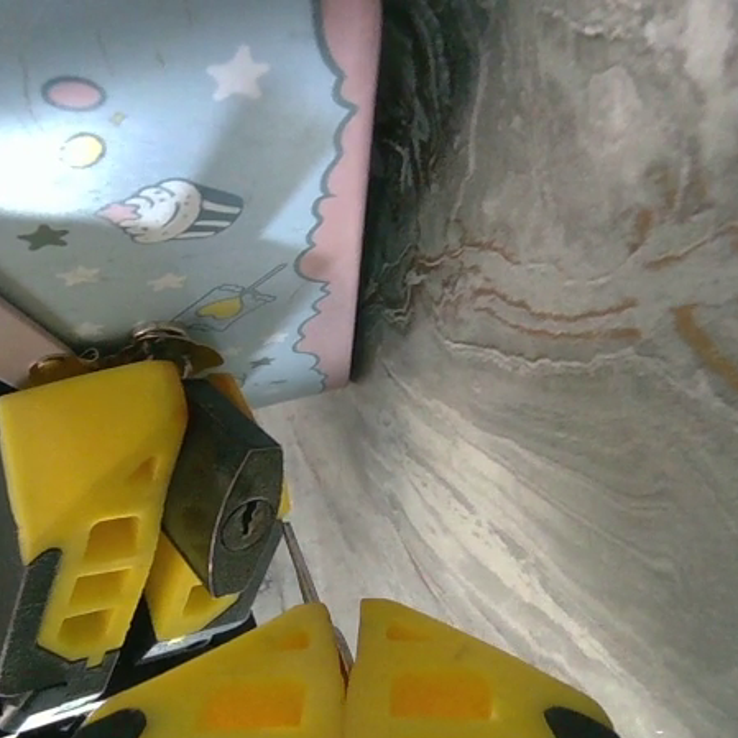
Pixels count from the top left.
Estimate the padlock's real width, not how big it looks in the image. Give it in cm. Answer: About 2.1 centimeters.
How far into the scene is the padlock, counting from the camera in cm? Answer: Depth: 11.8 centimeters.
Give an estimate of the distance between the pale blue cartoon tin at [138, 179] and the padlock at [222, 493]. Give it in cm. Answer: Straight line: 5.7 centimeters.
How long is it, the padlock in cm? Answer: That's around 3.8 centimeters.
